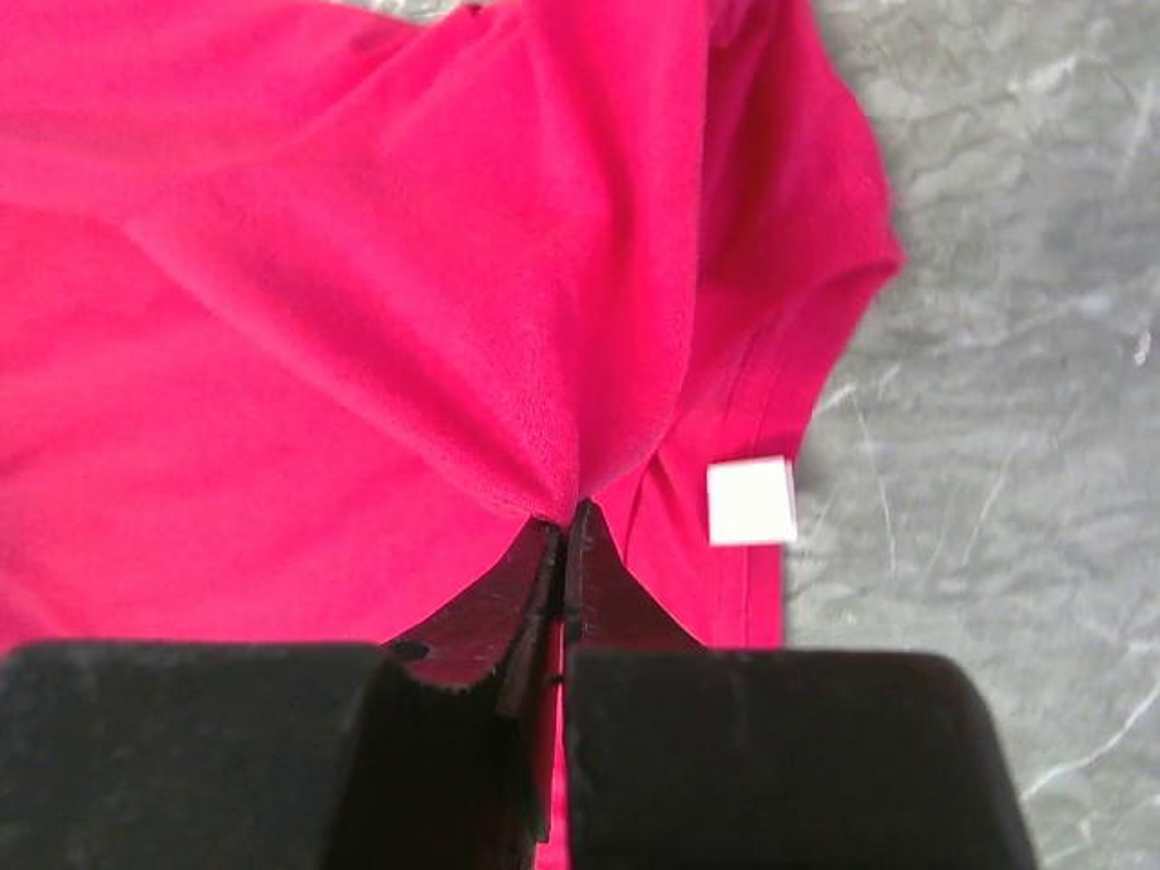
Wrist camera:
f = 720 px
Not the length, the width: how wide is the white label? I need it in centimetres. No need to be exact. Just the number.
3
